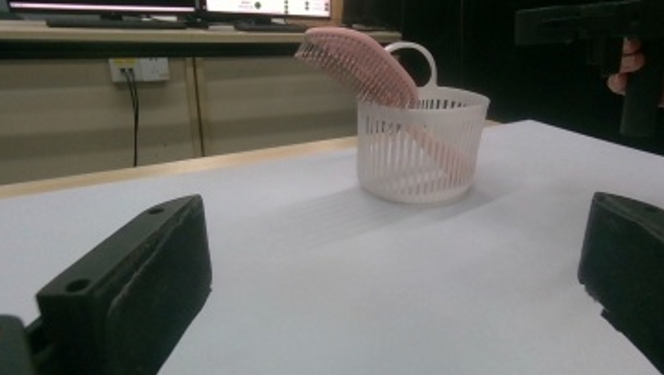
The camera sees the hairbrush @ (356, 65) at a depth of 13 in.
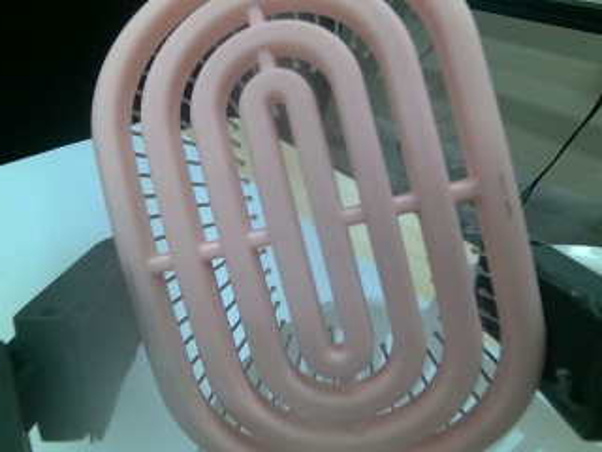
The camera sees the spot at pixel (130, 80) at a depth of 3 in.
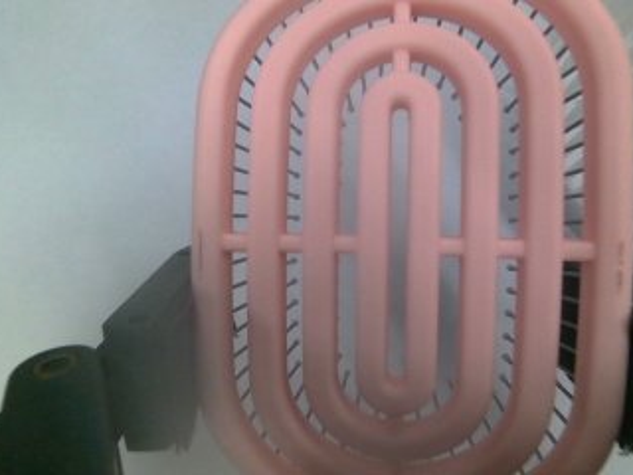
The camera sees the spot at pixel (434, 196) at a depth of 3 in.
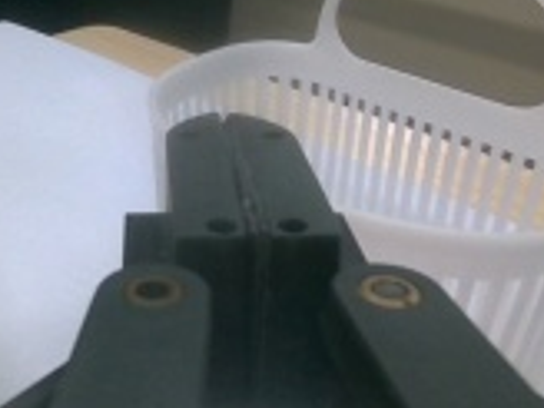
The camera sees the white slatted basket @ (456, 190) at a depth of 10 in.
